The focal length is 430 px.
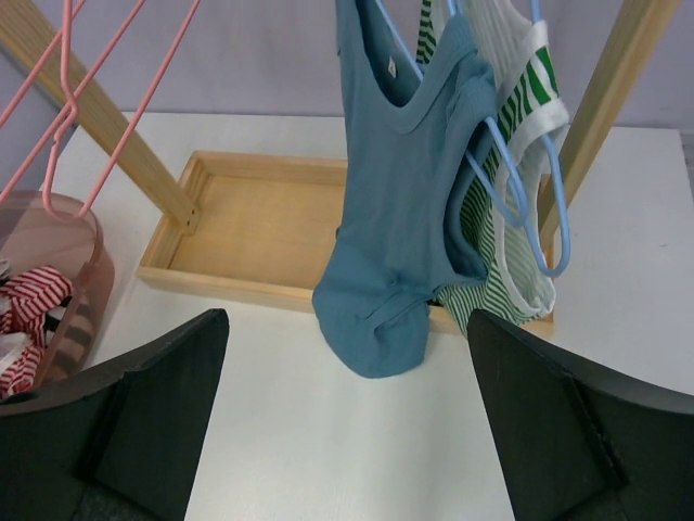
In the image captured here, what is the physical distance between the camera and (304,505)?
492 mm

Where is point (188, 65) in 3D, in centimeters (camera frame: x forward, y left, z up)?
(73.4, 28.5, 34.8)

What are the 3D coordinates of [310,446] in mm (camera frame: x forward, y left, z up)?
(521, 50, -223)

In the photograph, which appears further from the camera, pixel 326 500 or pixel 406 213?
pixel 326 500

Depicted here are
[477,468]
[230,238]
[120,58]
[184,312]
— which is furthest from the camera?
[120,58]

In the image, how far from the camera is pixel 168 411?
102 millimetres

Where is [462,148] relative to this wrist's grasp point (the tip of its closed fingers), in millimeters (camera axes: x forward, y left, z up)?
(86, -63, 84)

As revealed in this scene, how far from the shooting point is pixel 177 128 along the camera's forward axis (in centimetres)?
82.3

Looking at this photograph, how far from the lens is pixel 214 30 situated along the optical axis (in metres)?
0.66

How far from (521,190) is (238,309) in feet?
1.64

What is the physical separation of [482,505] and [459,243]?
1.023 feet

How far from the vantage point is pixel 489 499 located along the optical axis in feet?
1.54

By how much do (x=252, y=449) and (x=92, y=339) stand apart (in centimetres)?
30.0

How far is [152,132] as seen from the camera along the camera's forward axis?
2.710 ft

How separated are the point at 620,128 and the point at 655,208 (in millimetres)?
157

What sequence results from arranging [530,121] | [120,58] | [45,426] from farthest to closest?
[120,58], [530,121], [45,426]

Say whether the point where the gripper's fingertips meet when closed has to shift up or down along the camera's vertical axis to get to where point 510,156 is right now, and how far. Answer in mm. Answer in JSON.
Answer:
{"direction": "up", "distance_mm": 70}

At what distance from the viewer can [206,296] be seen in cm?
63.2

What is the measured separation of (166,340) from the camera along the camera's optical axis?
112 millimetres

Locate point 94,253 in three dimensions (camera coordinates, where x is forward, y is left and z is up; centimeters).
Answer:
(57.1, 34.8, 1.6)

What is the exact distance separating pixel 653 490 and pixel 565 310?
54.9 cm

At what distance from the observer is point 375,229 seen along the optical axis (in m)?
0.49

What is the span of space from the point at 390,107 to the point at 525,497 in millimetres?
291

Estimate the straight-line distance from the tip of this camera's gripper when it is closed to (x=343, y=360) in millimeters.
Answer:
427

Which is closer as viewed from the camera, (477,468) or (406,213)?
(406,213)

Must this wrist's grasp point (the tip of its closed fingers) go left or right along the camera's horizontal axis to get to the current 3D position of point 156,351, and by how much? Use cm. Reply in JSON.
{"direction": "left", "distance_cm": 4.6}
